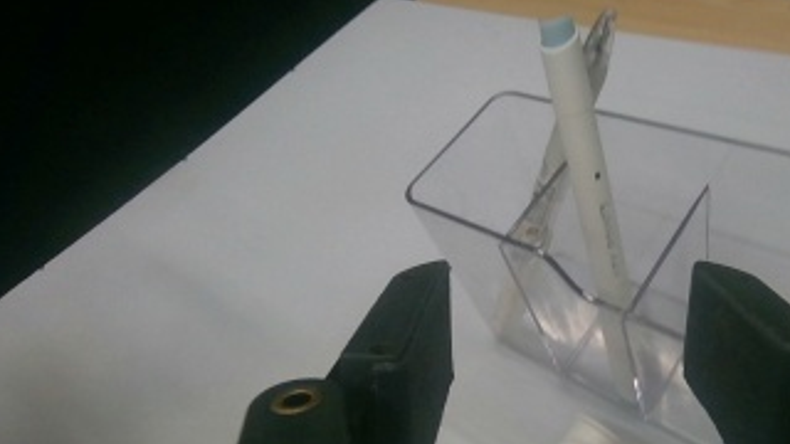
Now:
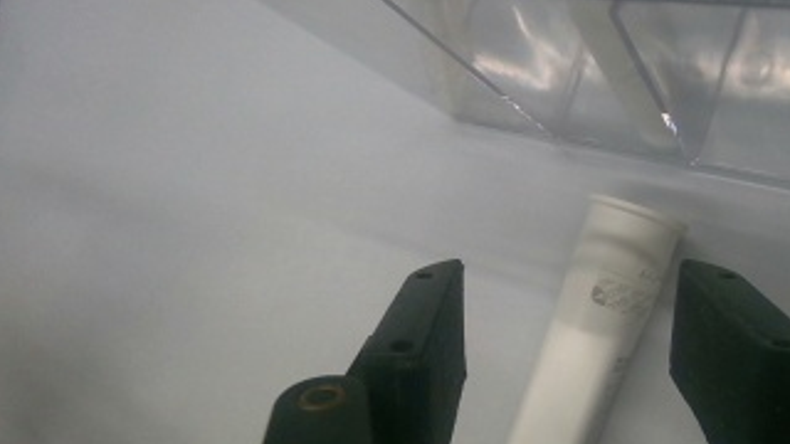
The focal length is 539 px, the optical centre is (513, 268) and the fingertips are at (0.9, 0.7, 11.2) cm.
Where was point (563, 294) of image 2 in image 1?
out of view
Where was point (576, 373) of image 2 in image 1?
out of view
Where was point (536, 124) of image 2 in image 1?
[553, 360]
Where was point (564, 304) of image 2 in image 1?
out of view
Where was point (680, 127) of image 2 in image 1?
[642, 392]
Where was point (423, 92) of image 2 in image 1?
[487, 316]
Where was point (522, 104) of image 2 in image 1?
[550, 344]
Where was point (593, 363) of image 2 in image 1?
out of view
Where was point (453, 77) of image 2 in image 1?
[511, 314]
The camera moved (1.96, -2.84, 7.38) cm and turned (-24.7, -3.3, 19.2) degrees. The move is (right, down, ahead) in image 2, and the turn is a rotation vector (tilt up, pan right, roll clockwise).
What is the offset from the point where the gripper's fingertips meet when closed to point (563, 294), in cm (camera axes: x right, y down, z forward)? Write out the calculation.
Same point in image 1: out of view, so can't triangulate
Depth by eye ≈ 14.0 cm
Right of the camera = (x - centre x) × depth / focal length = (563 - 513) × 14.0 / 539 = 1.3 cm
Down from the camera = (y - centre y) × depth / focal length = (294 - 268) × 14.0 / 539 = 0.7 cm
Offset = (right, down, depth) - fingertips = (1.3, 0.7, 14.0) - (0.9, 0.7, 11.2) = (0.4, 0.0, 2.8) cm
Between the fingers? no
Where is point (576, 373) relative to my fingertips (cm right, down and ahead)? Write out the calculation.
Same point in image 1: out of view, so can't triangulate
Depth by eye ≈ 13.4 cm
Right of the camera = (x - centre x) × depth / focal length = (576 - 513) × 13.4 / 539 = 1.6 cm
Down from the camera = (y - centre y) × depth / focal length = (373 - 268) × 13.4 / 539 = 2.6 cm
Offset = (right, down, depth) - fingertips = (1.6, 2.6, 13.4) - (0.9, 0.7, 11.2) = (0.7, 1.9, 2.2) cm
Between the fingers? no
